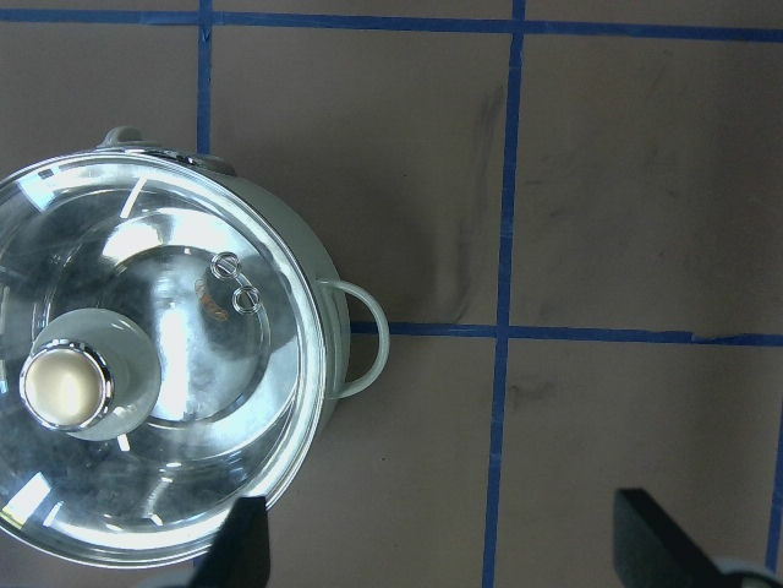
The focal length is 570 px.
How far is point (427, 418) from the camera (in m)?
0.462
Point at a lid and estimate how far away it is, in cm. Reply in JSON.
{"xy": [234, 417], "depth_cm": 37.8}
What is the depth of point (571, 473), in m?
0.465
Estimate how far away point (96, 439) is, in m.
0.286
